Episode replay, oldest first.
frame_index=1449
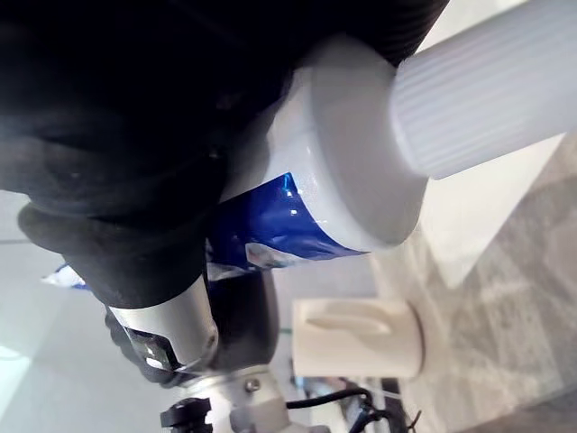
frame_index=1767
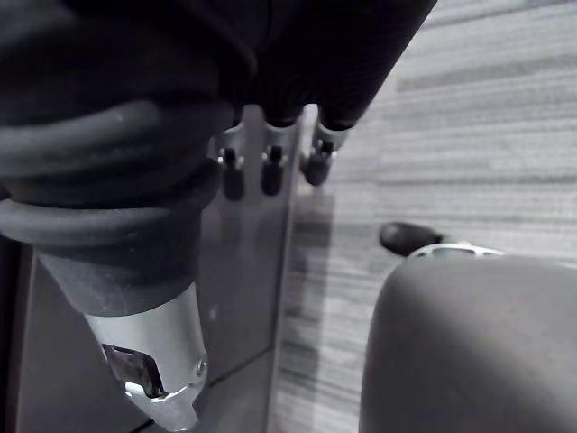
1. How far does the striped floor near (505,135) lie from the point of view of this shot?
19.9 inches.
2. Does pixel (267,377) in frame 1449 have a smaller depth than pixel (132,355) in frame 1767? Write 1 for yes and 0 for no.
0
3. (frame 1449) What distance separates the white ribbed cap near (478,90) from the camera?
2.1 inches.
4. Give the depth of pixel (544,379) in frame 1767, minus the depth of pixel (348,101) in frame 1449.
2.0 inches.
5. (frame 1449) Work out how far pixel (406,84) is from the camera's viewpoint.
2.3 inches.
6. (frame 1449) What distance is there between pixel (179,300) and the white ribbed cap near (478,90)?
3.6 inches.
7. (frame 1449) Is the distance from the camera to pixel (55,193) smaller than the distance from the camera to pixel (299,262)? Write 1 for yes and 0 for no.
1
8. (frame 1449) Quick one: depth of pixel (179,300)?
3.4 inches.
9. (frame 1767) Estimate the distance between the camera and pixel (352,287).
24.4 inches.
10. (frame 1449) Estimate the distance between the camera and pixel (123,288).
2.9 inches.
